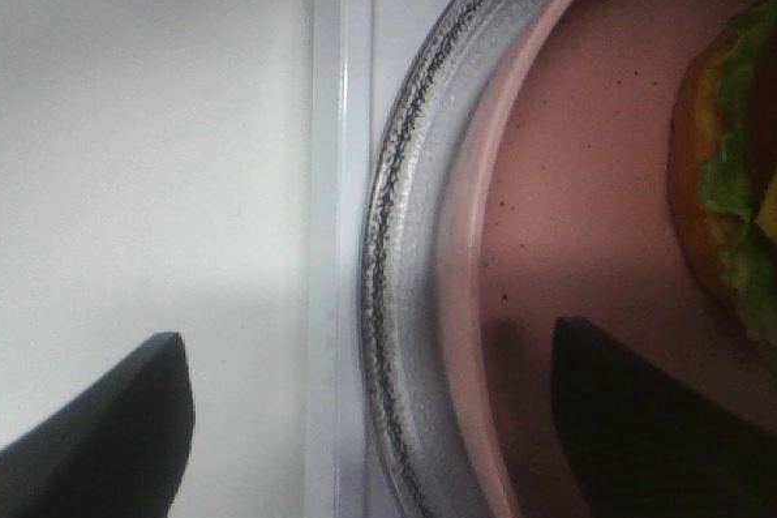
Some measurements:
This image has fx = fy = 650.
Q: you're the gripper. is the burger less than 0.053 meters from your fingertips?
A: no
